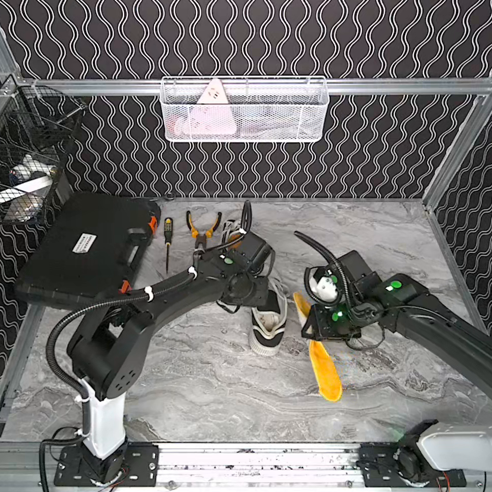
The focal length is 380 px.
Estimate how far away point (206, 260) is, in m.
0.659
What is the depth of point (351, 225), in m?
1.171
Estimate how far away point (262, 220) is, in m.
1.174
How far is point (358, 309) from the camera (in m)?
0.611
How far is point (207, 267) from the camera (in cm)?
63.9
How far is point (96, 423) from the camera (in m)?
0.574
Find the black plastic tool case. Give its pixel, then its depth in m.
(87, 255), 1.020 m
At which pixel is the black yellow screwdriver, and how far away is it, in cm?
(168, 221), 113.5 cm
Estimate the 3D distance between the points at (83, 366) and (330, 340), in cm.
43.5
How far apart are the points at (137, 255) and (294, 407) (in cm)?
55.9
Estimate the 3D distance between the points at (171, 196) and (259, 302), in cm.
58.0
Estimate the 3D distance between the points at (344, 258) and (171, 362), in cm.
49.1
